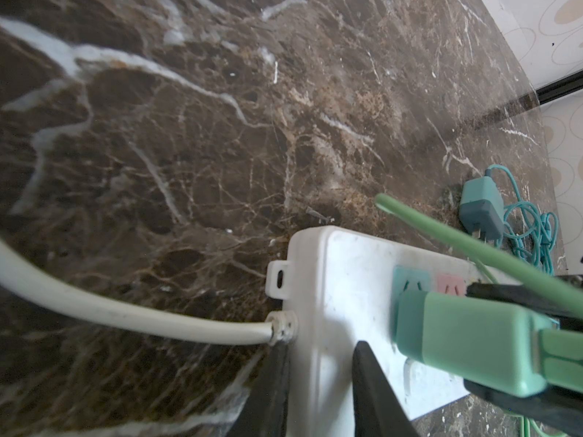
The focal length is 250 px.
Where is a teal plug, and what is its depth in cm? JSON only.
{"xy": [482, 199], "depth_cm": 22.6}
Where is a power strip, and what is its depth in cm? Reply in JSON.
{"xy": [340, 277], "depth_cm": 9.8}
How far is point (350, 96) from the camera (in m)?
0.166
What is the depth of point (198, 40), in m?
0.107
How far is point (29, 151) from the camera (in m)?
0.072
